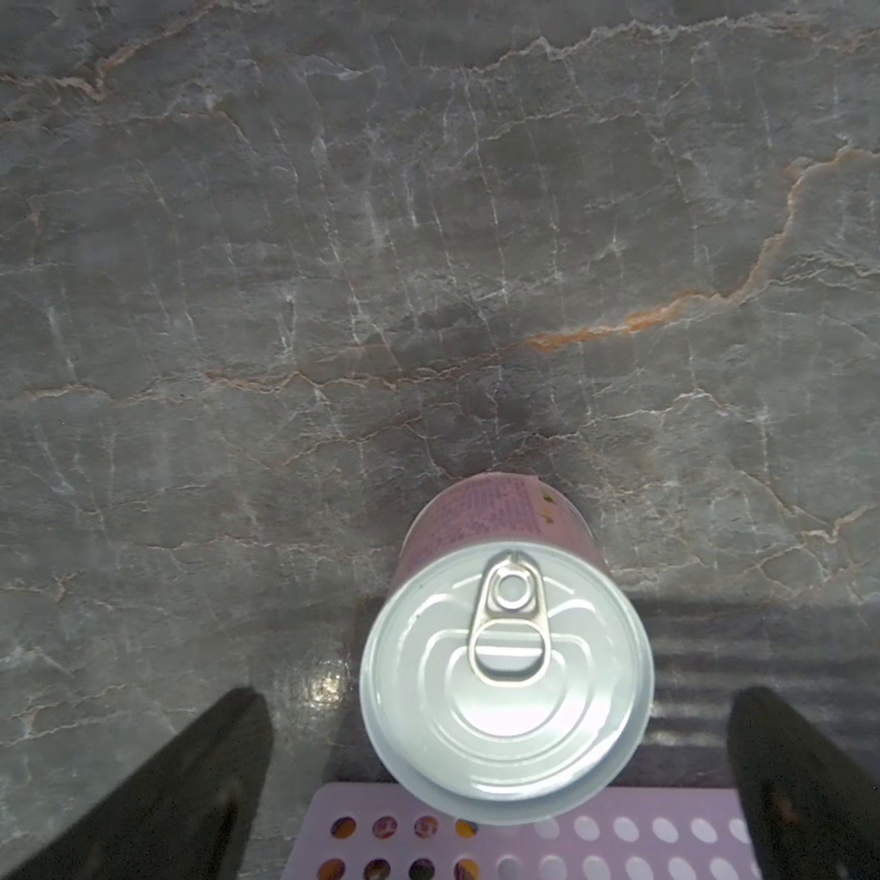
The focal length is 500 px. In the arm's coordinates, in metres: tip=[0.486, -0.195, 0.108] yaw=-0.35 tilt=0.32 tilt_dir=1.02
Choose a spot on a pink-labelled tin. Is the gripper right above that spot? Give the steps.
Pink-labelled tin: at (507, 658)
Where the gripper would land: (483, 628)
Gap right in the picture ≈ 0.006 m
Gap up in the picture ≈ -0.007 m
Picture right, in the arm's axes = (cos(yaw), sin(yaw)) = (cos(-0.35), sin(-0.35)) = (0.939, -0.343)
Picture up, in the arm's axes = (-sin(yaw), cos(yaw)) = (0.343, 0.939)
Move = gap right × picture right + gap up × picture up = 0.006 × (0.939, -0.343) + (-0.007) × (0.343, 0.939) = (0.003, -0.009) m
Target = tip + move = (0.486, -0.195) + (0.003, -0.009) = (0.489, -0.204) m
Length of the move = √(0.003² + (-0.009)²) = 0.009 m
Lined up (within 0.02 m)? 0.009 < 0.02, so yes
